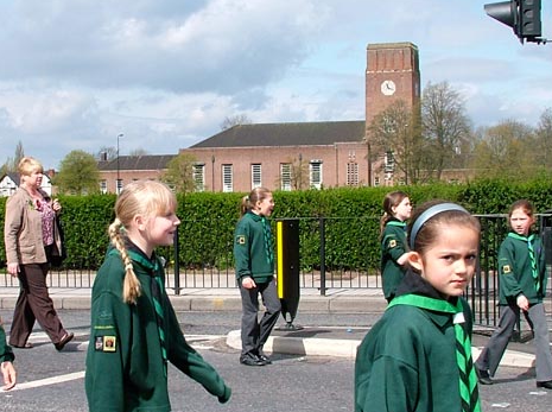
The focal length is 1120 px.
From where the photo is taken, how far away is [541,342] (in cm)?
928

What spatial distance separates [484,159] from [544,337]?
48.4 m

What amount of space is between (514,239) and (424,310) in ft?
21.0

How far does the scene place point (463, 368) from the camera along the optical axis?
128 inches

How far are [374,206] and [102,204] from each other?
235 inches

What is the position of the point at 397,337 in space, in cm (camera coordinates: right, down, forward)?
(34, 37, 315)

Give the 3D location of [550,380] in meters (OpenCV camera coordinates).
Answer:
(2.23, 1.42, 9.25)

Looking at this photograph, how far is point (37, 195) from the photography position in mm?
11594

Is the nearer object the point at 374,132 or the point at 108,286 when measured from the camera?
the point at 108,286

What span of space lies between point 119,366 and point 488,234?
955cm

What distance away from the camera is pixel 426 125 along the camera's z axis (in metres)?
57.5

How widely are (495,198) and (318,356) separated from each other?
34.4 ft

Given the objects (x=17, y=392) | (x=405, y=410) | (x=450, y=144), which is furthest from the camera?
(x=450, y=144)

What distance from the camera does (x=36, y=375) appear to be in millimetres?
10197

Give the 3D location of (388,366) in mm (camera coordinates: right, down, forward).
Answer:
(311, 444, 3116)

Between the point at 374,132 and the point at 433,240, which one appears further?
the point at 374,132

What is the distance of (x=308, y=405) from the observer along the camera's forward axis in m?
8.60

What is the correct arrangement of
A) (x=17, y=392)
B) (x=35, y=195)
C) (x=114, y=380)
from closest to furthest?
(x=114, y=380)
(x=17, y=392)
(x=35, y=195)

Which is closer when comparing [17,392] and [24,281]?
[17,392]

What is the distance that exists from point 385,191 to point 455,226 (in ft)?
63.4

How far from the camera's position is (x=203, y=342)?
41.3ft

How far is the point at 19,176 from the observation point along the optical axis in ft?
37.6

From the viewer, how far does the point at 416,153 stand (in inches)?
2250
